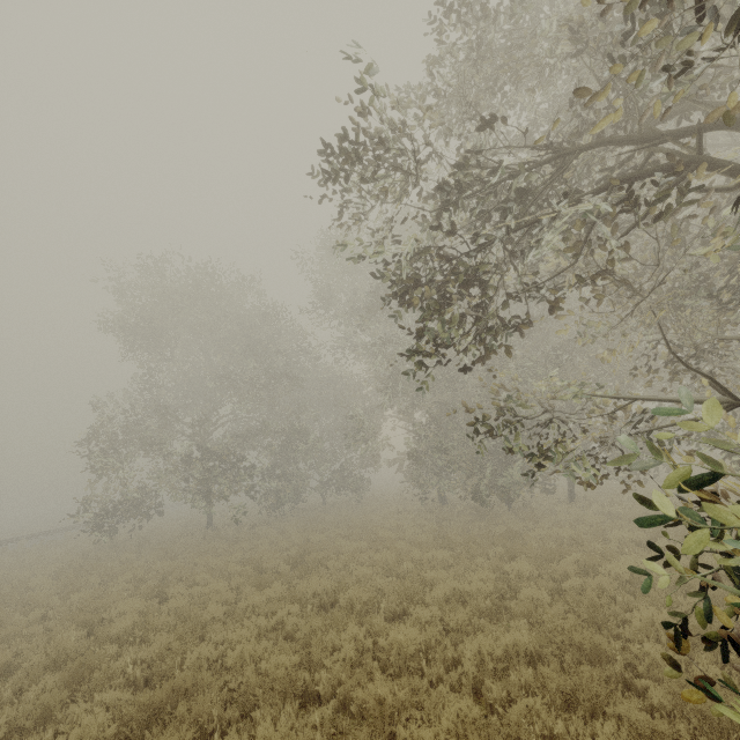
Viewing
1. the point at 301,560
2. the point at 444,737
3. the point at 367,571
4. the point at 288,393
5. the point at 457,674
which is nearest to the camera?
the point at 444,737

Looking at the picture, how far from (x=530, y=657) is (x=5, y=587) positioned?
55.9 feet

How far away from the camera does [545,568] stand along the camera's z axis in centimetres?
954

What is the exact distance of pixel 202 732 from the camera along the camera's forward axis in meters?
4.87

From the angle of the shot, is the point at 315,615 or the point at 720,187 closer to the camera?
the point at 720,187

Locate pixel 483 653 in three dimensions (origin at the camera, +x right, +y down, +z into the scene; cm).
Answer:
(176, 439, 572)

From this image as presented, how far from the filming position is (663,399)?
477cm

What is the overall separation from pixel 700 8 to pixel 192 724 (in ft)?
27.6

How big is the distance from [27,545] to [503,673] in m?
32.2

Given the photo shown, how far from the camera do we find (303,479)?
24219 millimetres

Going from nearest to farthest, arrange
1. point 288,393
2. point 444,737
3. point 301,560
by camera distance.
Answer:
point 444,737 < point 301,560 < point 288,393

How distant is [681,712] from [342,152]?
25.5ft

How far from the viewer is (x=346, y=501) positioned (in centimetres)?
2814

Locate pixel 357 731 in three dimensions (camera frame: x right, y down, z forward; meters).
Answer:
(-0.16, 4.80, 4.91)

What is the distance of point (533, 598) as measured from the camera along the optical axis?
25.5 feet

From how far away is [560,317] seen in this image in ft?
18.7

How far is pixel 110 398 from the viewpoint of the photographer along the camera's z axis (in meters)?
24.2

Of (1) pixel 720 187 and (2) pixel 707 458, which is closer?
(2) pixel 707 458

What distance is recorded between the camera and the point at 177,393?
2625cm

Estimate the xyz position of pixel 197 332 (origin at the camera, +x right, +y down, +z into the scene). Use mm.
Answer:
(-11183, -2431, 23938)

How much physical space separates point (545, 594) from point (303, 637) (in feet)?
15.9
